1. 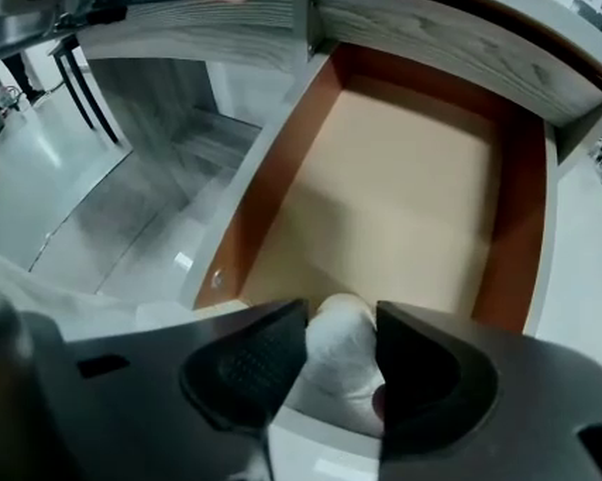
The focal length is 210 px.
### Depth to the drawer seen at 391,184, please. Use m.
0.158

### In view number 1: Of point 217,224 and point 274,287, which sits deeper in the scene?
point 274,287

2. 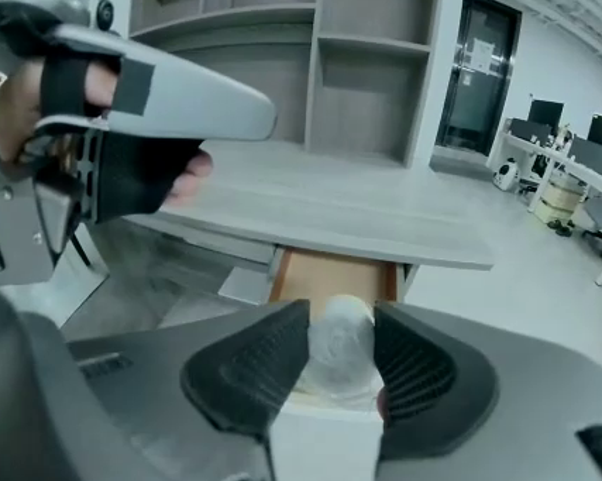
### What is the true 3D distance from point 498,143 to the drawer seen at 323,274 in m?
3.632

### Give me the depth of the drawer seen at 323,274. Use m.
0.370

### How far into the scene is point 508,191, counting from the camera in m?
2.051

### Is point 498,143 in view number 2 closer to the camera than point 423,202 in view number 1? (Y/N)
N.

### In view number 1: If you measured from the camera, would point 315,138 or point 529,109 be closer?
point 529,109

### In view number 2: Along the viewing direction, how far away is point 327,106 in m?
0.515

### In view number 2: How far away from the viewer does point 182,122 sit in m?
0.074

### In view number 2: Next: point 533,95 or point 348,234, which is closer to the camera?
point 348,234

